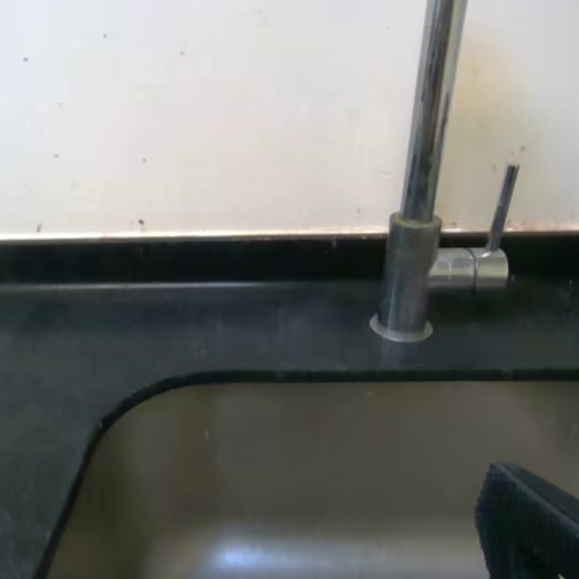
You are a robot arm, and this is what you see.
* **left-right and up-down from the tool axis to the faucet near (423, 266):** 14 cm right and 9 cm down
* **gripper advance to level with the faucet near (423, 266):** 27 cm
